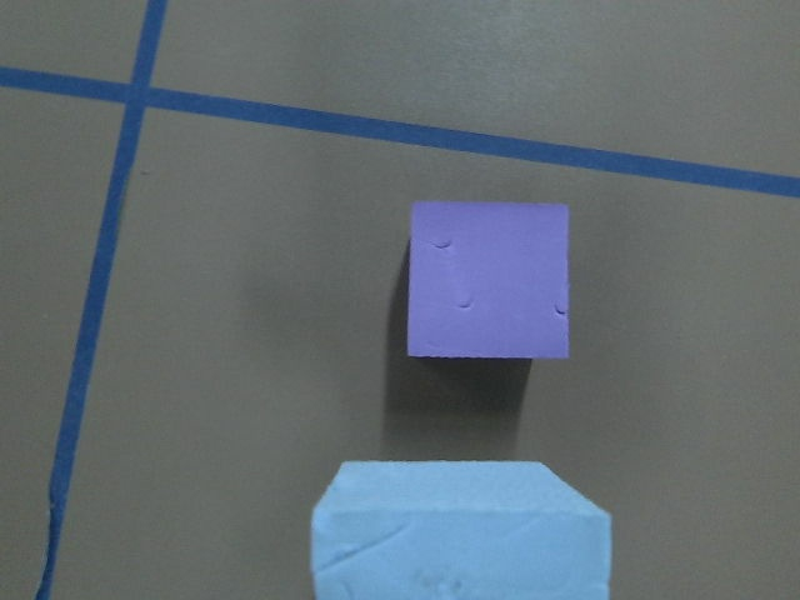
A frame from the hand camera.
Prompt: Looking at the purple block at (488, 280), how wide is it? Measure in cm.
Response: I'd estimate 5.7 cm.

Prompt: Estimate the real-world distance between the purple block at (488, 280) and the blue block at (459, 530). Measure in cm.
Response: roughly 10.7 cm

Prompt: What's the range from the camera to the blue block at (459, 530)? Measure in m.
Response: The depth is 0.114 m.

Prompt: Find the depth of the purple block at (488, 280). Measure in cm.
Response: 20.5 cm.

